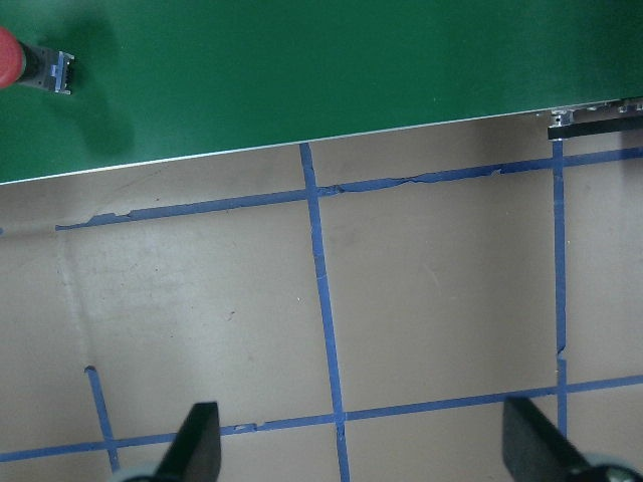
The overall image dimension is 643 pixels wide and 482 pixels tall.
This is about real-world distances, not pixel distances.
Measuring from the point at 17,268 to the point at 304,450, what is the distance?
0.35m

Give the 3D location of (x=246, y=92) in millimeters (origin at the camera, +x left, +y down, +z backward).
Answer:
(59, -114, -359)

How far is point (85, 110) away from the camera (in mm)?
358

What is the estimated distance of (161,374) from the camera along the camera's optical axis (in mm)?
483

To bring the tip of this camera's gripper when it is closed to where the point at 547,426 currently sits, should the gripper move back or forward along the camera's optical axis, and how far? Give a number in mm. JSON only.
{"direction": "back", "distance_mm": 37}

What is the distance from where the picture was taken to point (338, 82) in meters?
0.36

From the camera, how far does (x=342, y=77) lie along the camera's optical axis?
1.176ft

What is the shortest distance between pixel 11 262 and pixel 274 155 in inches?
11.02

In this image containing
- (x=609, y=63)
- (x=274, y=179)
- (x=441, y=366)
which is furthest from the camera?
(x=441, y=366)

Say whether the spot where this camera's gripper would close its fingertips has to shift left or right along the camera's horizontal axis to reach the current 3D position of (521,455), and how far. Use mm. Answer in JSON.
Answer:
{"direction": "right", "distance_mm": 44}

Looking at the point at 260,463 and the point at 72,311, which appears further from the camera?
the point at 260,463

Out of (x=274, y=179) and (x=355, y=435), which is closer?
(x=274, y=179)

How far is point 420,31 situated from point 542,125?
0.17 meters

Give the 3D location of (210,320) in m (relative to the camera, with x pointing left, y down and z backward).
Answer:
(0.114, 0.081, -0.473)

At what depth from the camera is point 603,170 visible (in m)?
0.45

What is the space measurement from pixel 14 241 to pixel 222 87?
0.27 meters

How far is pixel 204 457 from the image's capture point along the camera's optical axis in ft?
0.42

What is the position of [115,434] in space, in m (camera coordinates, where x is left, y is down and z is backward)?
(0.222, 0.206, -0.496)

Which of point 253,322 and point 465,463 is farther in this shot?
point 465,463

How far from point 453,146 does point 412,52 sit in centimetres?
11.6

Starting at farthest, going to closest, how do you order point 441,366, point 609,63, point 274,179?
point 441,366 > point 274,179 > point 609,63

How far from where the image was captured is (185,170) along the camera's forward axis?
0.44 metres

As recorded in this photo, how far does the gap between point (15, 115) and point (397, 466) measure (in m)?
0.49

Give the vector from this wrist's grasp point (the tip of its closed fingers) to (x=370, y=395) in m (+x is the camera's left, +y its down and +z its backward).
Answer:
(-0.037, 0.105, -0.332)

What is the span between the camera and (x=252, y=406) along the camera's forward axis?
1.615ft

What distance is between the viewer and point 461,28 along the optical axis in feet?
1.16

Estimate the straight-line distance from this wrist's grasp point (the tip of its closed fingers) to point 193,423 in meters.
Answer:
0.06
